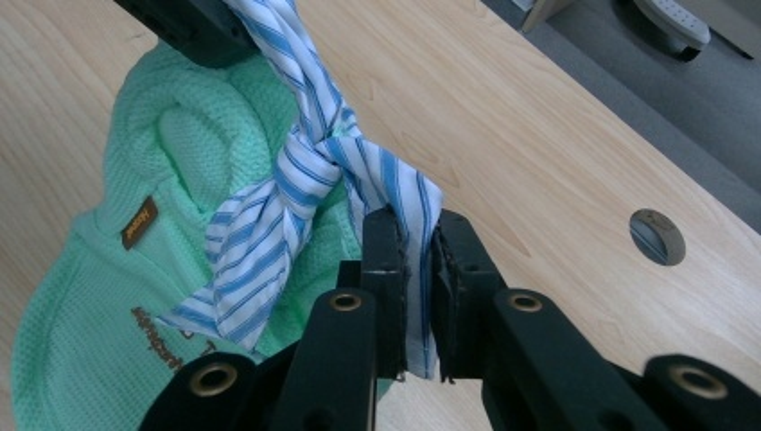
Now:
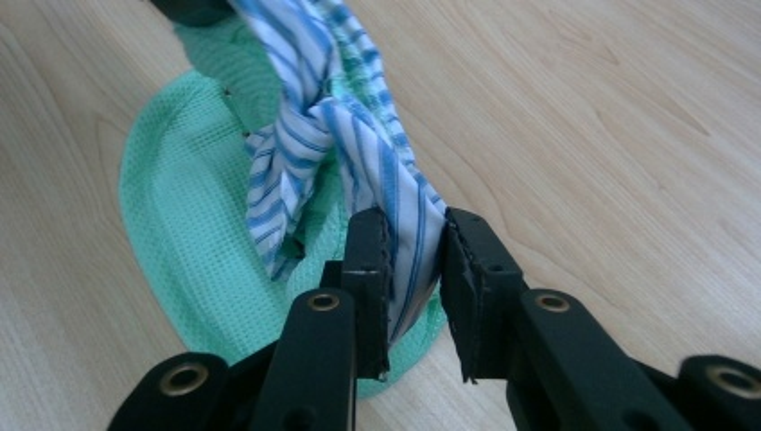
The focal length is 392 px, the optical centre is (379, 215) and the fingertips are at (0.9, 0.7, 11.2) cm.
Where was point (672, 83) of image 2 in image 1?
[505, 203]
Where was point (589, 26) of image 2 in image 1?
[438, 146]
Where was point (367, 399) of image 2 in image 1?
out of view
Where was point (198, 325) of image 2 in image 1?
out of view
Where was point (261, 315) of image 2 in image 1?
out of view
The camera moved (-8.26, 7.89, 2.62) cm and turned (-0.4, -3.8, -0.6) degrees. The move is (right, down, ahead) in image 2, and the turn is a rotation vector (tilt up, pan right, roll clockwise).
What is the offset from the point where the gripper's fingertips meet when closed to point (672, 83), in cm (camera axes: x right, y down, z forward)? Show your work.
In image 1: (505, 203)
Lens distortion: small
With the camera's turn undone = (505, 203) rotated by (0.4, 3.8, 0.6) degrees = (535, 201)
Parallax in x = 535 − 672 = -137 px
Pixels from centre = 535 − 379 = 156 px
Depth = (focal length × move right − pixels from centre × move ahead) / parallax = (392 × (-8.26) − 156 × 2.62) / (-137) = (-3237.92 − 408.72) / (-137) = -3646.64 / (-137) = 26.6 cm
Right of the camera ≈ 20.1 cm
Down from the camera ≈ -9.0 cm
From the fingertips = (right, down, depth) − fingertips = (20.1, -9.0, 26.6) − (0.9, 0.7, 11.2) = (19.2, -9.7, 15.4) cm
Would the fingertips close on that exact spot? no
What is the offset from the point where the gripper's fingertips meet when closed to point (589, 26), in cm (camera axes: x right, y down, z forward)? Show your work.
In image 1: (438, 146)
Lens distortion: small
With the camera's turn undone = (438, 146) rotated by (0.4, 3.8, 0.6) degrees = (466, 143)
Parallax in x = 466 − 589 = -123 px
Pixels from centre = 466 − 379 = 87 px
Depth = (focal length × move right − pixels from centre × move ahead) / parallax = (392 × (-8.26) − 87 × 2.62) / (-123) = (-3237.92 − 227.94) / (-123) = -3465.86 / (-123) = 28.2 cm
Right of the camera ≈ 15.3 cm
Down from the camera ≈ -13.8 cm
From the fingertips = (right, down, depth) − fingertips = (15.3, -13.8, 28.2) − (0.9, 0.7, 11.2) = (14.4, -14.5, 17.0) cm
Would the fingertips close on that exact spot? no
